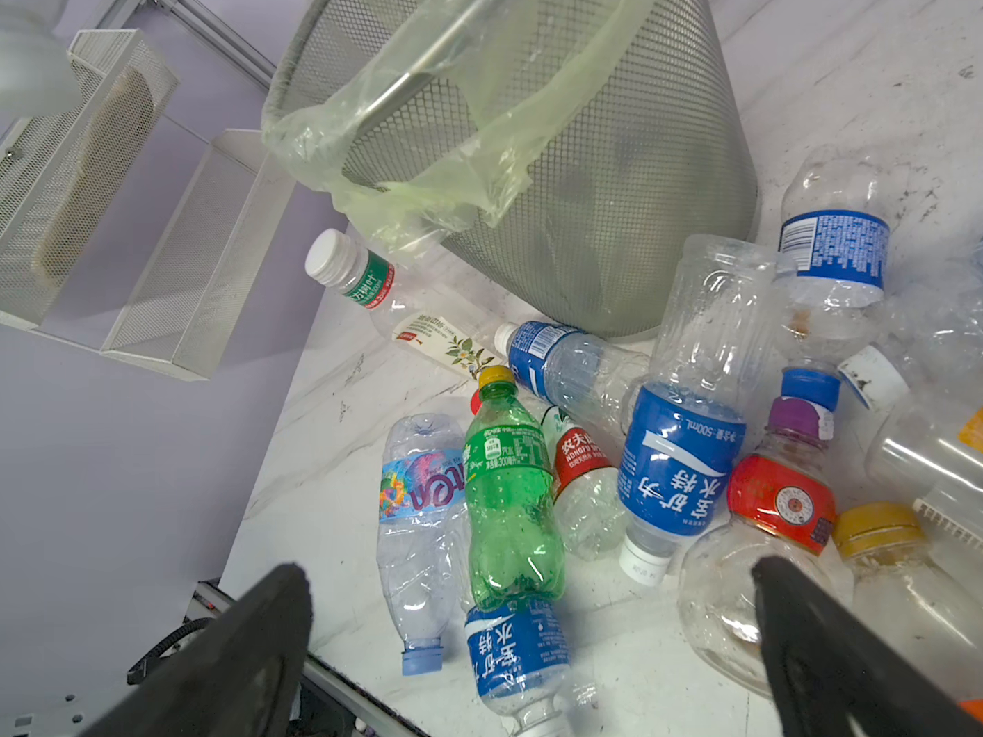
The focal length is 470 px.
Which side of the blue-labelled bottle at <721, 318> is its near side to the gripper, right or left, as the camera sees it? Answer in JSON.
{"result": "left"}
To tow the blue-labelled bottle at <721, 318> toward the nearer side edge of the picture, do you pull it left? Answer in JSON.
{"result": "no"}
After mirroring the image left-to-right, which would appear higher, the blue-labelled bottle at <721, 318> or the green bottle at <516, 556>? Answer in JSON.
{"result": "the blue-labelled bottle"}
